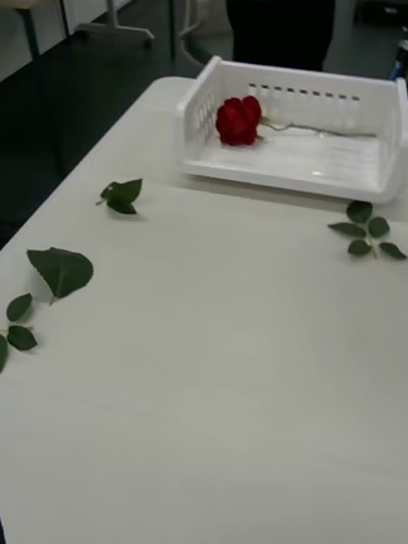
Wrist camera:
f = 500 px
Operator: Depth estimate for pixel <85, 146>, please.
Robot: About 245.0 cm.
Operator: Q: distance between pixel <241, 217> and pixel <85, 146>?
Robot: About 186.7 cm.
Operator: Is pixel <20, 354> or is pixel <241, 217> the farther one from the camera?
Robot: Pixel <241, 217>.
Operator: pixel <333, 238> further from lens than pixel <374, 54>
Robot: Nope.
Operator: How much greater is the camera distance to pixel <155, 117> than to pixel <355, 163>?
Robot: About 14.9 cm.
Operator: Tell me how far it is between pixel <333, 238> and pixel <355, 163>.
Robot: About 22.2 cm.
Operator: Distance from pixel <374, 54> to pixel <20, 354>?
Robot: About 365.6 cm.
